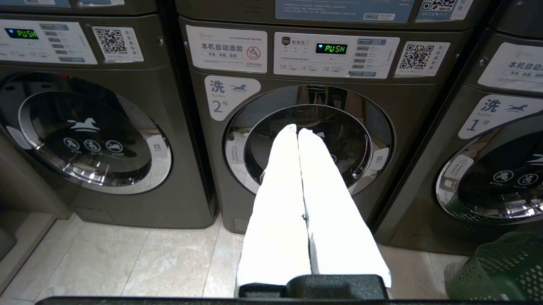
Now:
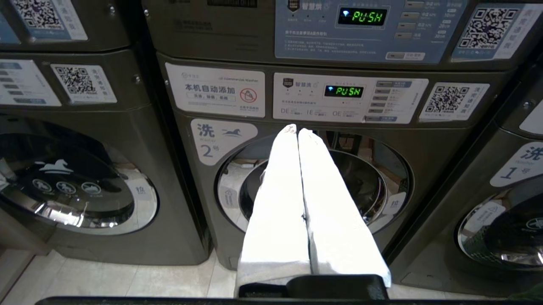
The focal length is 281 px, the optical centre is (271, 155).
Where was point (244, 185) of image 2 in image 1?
[249, 141]
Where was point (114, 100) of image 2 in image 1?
[141, 59]
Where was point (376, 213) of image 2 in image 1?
[363, 170]
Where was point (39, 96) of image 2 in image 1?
[80, 55]
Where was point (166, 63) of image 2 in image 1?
[186, 25]
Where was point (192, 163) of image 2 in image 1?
[203, 120]
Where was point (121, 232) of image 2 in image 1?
[138, 191]
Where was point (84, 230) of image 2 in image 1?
[105, 188]
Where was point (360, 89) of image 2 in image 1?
[345, 46]
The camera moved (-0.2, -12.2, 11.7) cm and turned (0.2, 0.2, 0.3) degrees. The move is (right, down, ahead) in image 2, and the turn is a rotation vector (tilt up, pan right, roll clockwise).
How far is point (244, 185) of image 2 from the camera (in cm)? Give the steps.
Match in image 1: (249, 141)
Lens distortion: small
Without the rotation = (249, 141) rotated by (-0.2, -0.2, -0.3) degrees = (248, 142)
Disparity in y = 142 - 185 = -43 px
Pixels from centre = 142 - 155 = -13 px
Depth = (focal length * move down - pixels from centre * move ahead) / disparity = (281 * (-12.2) - (-13) * 11.7) / (-43) = (-3428.2 - (-152.1)) / (-43) = -3276.1 / (-43) = 76.2 cm
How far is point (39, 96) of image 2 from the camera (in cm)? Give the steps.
Match in image 1: (80, 55)
Lens distortion: small
Without the rotation = (80, 55) rotated by (-0.2, -0.2, -0.3) degrees = (78, 57)
Disparity in x = 78 - 39 = 39 px
Pixels from centre = 78 - 271 = -193 px
Depth = (focal length * move right - pixels from centre * move ahead) / disparity = (281 * (-0.2) - (-193) * 11.7) / 39 = (-56.2 - (-2258.1)) / 39 = 2201.9 / 39 = 56.5 cm
